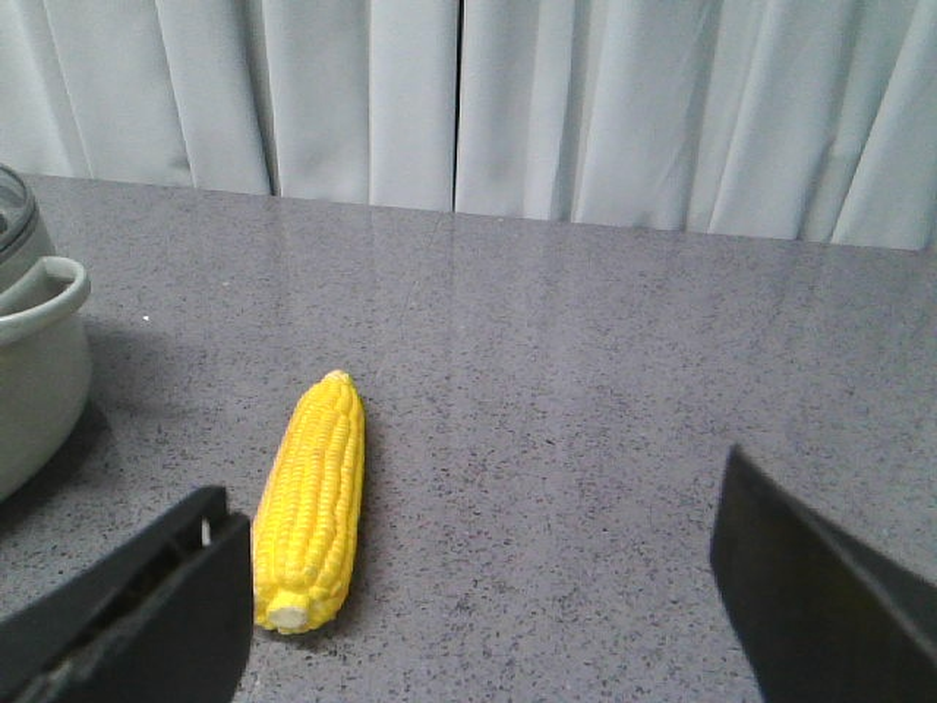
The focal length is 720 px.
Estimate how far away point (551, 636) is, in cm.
34.1
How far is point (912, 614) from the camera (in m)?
0.073
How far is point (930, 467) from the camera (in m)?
0.456
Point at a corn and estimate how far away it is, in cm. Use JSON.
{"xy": [311, 497], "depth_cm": 34.3}
